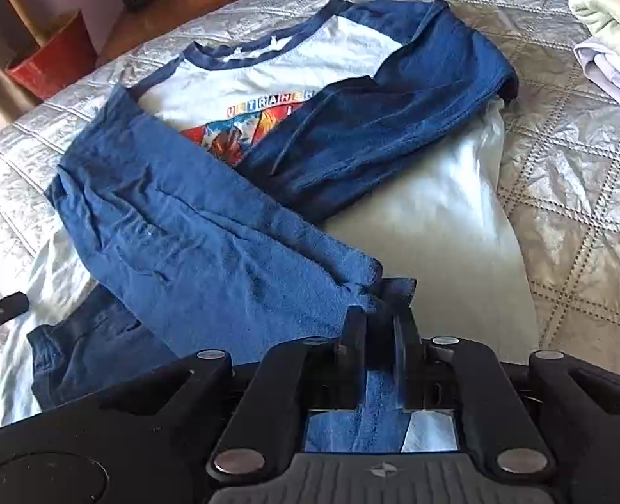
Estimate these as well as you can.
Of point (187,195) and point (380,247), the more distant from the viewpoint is point (187,195).
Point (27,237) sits 0.432 m from the camera.
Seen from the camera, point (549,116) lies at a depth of 0.273 m.
